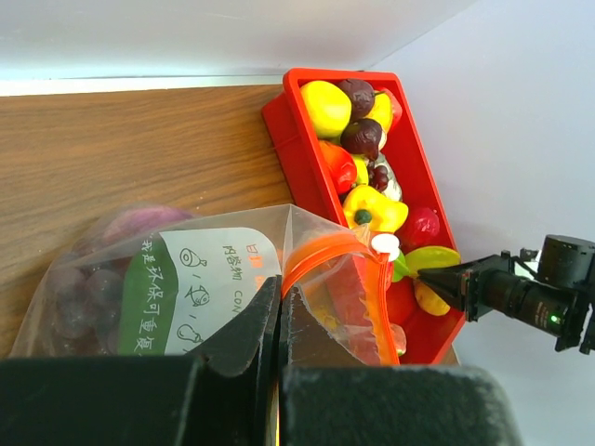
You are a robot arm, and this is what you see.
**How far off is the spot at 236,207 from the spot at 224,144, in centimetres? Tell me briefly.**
That's roughly 7.6 cm.

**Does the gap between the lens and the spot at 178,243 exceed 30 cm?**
no

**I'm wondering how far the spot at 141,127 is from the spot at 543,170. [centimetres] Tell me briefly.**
Estimated: 61.2 cm.

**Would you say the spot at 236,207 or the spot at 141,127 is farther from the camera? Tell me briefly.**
The farther one is the spot at 236,207.

